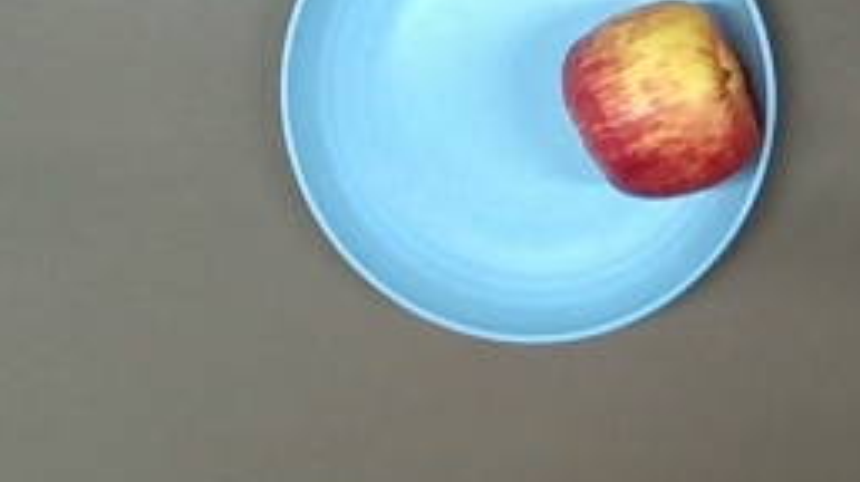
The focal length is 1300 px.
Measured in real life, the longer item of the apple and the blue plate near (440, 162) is the blue plate.
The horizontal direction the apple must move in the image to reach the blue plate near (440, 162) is left.
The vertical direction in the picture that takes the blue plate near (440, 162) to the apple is up.
